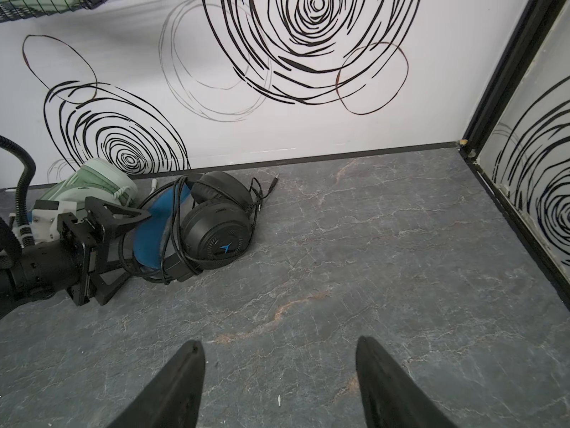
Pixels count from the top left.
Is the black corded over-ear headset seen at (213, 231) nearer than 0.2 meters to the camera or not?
No.
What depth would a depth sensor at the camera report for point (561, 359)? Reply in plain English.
It's 0.258 meters away.
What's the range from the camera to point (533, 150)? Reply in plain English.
Depth: 0.388 meters.
